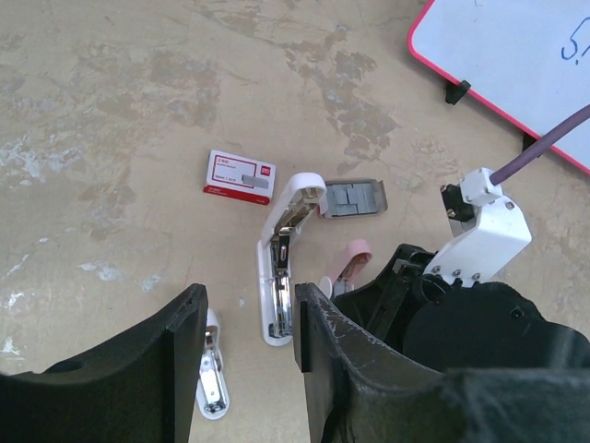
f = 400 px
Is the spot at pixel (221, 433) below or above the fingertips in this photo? The spot at pixel (221, 433) appears below the fingertips in the photo.
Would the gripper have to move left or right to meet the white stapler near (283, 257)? Going by the photo, right.
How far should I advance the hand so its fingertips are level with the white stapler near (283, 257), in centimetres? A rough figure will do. Around 15 cm forward.
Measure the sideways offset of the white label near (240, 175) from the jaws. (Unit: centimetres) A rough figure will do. Close to 3 cm to the left.
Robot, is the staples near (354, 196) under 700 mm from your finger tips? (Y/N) Y
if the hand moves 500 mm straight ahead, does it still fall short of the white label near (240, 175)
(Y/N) N
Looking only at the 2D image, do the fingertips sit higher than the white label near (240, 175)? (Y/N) N.
